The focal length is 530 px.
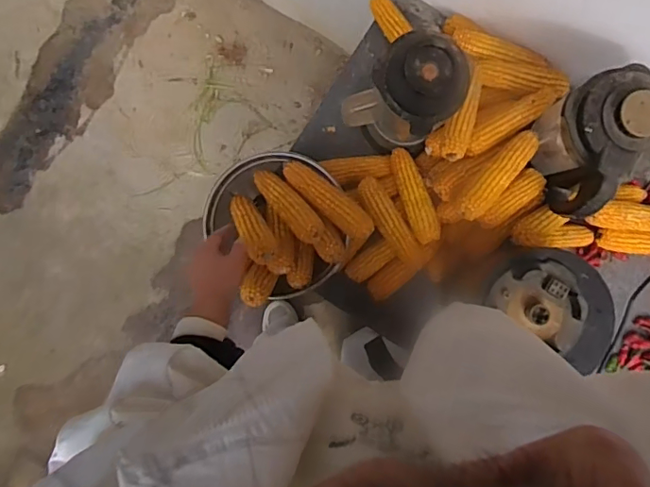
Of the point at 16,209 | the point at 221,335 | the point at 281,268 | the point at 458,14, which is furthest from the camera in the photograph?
the point at 16,209

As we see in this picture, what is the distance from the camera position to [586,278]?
0.756m

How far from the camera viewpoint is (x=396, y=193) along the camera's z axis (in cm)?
89.7

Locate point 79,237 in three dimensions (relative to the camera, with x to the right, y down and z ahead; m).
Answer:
(-0.649, -0.016, 1.428)

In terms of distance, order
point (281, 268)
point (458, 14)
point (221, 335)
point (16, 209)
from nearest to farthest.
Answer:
1. point (221, 335)
2. point (281, 268)
3. point (458, 14)
4. point (16, 209)

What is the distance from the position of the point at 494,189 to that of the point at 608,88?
0.202 metres

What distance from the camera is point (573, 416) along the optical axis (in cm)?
24.8

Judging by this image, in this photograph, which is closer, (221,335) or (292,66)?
(221,335)

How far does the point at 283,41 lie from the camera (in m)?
1.436

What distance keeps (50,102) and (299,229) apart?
3.311ft

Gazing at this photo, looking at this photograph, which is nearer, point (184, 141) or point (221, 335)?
point (221, 335)

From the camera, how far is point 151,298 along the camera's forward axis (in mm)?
1438

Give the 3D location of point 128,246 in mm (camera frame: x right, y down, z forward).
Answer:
(-526, 9, 1440)

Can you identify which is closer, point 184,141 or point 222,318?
point 222,318

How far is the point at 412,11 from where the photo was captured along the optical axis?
37.23 inches

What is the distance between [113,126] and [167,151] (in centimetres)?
15.3

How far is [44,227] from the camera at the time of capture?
1.416 m

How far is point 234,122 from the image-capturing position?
1.438 meters

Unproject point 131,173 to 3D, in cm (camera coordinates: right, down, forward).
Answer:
(-51.4, -18.8, 142.9)

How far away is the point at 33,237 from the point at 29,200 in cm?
9.7

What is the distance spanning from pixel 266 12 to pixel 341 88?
2.045 feet

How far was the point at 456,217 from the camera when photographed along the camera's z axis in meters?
0.816

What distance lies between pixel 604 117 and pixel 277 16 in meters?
1.013
